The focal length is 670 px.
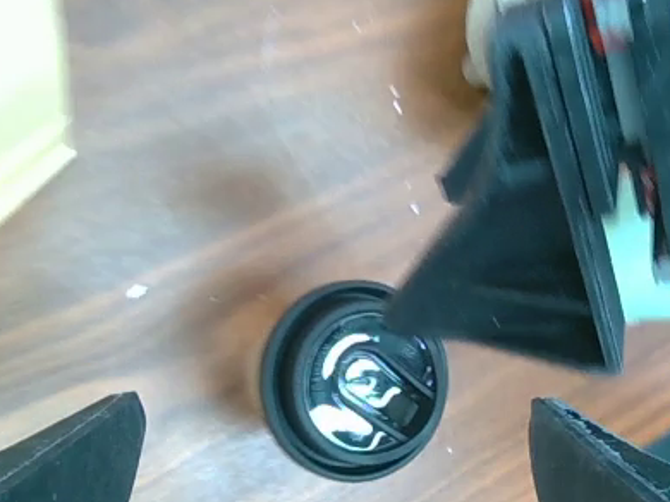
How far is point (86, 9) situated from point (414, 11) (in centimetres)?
19.9

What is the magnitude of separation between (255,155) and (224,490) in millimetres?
188

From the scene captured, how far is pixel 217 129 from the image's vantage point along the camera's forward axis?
0.39 metres

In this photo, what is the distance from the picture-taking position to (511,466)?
0.42 metres

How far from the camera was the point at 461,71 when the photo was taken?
0.45 m

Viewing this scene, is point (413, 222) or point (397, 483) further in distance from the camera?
point (413, 222)

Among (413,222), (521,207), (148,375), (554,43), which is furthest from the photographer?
(413,222)

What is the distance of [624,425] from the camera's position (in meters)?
0.46

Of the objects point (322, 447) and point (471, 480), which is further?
point (471, 480)

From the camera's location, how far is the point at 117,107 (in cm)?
36.8

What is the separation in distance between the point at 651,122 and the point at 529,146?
31 millimetres

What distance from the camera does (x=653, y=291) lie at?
413mm

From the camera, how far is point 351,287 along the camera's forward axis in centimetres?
30.2

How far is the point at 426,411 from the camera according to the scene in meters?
0.29

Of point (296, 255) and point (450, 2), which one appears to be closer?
point (296, 255)

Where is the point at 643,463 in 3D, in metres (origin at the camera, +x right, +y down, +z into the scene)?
(0.048, 0.033, 0.099)

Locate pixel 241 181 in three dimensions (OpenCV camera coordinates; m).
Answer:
(-0.053, -0.039, 0.387)

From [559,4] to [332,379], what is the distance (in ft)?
0.61

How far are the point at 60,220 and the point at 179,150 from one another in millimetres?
73

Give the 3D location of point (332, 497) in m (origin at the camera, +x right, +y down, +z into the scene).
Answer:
(-0.002, 0.143, 0.380)

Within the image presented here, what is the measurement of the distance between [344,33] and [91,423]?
34.6 cm

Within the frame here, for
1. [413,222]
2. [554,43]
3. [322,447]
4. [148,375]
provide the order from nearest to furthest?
[554,43]
[322,447]
[148,375]
[413,222]

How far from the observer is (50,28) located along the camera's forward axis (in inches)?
8.43
